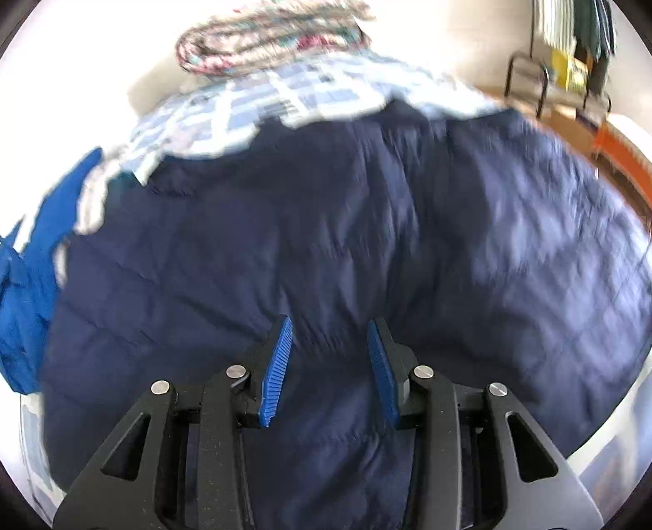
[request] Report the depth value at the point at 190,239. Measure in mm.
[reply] around 190 mm
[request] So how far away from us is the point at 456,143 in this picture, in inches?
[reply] around 8.9 in
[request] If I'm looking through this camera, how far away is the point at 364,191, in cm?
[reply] around 19.6 cm
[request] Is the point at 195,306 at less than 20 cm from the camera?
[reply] yep
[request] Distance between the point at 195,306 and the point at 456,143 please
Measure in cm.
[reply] around 28.2 cm
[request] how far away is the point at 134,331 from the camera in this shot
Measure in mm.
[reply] around 146 mm
